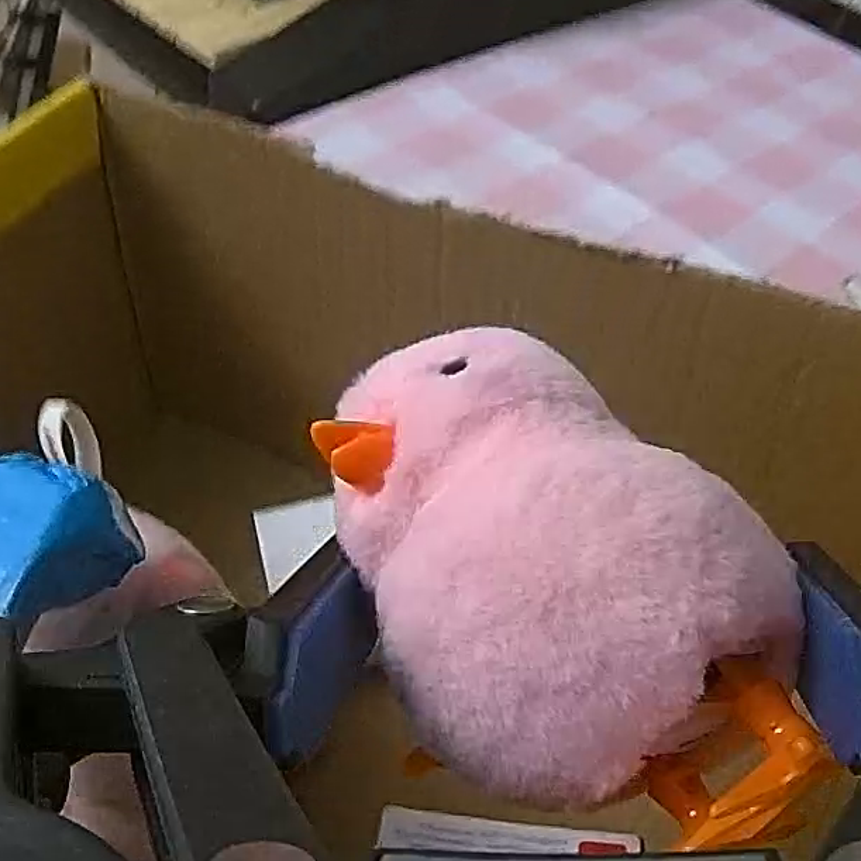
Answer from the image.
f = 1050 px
Query: Give me the range from the camera to the pink plush toy at (562,574). [cm] Leave out the unit.
Result: 11.0
Query: gripper aperture needed for the pink plush toy at (562,574), in cm? Leave out the unit.
Result: 4.1
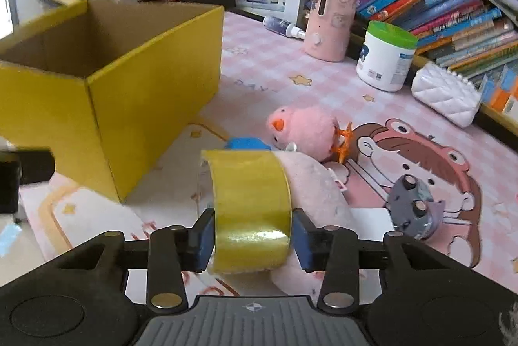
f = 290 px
Query: Give me the range from the camera to the yellow tape roll. [cm] Leave out the unit.
Result: 13.8
Query: gripper aperture needed for the yellow tape roll, in cm? Leave out the unit.
Result: 3.6
